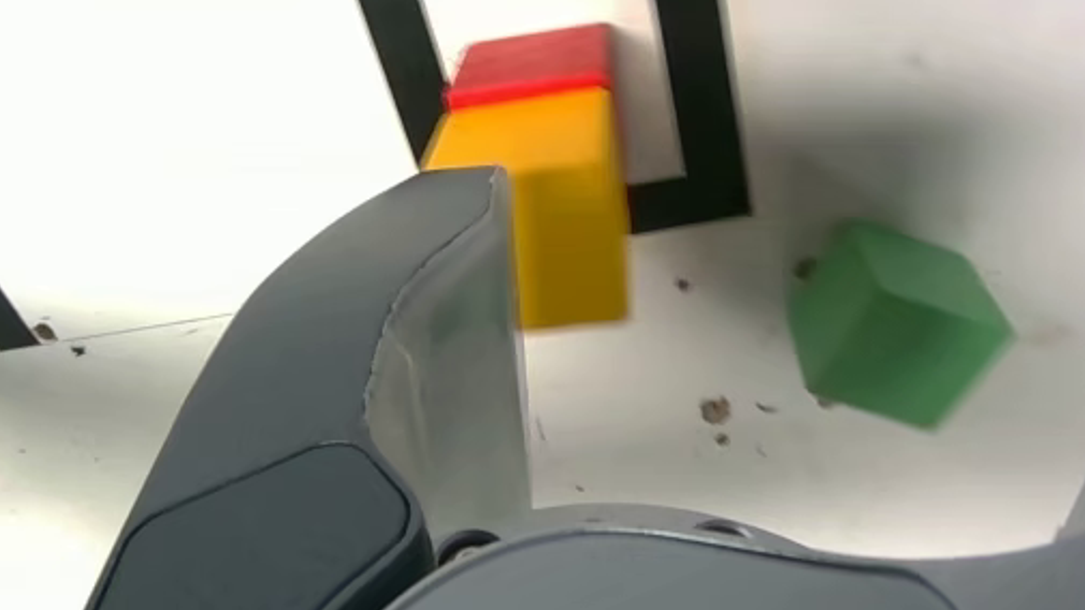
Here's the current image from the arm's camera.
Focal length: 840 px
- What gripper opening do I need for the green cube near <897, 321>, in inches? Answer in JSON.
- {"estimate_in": 2.4}
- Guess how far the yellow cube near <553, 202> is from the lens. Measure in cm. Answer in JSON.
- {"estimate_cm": 16.8}
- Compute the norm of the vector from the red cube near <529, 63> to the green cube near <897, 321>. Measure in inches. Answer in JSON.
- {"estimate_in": 4.7}
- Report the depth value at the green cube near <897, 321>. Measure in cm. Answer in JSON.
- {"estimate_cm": 22.3}
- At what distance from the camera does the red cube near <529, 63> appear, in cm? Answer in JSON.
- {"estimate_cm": 21.2}
